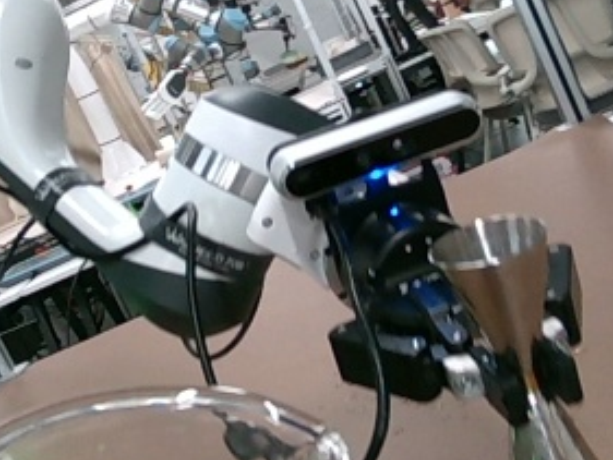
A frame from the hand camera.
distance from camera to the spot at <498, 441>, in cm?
Approximately 68.5 centimeters.
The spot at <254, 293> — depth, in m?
Approximately 0.547 meters.
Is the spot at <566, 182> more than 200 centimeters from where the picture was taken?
No.
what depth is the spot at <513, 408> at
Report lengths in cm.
Approximately 38.7 centimeters.
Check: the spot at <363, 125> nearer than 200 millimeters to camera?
No.
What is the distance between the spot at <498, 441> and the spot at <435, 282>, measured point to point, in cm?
Approximately 31.2 centimeters.
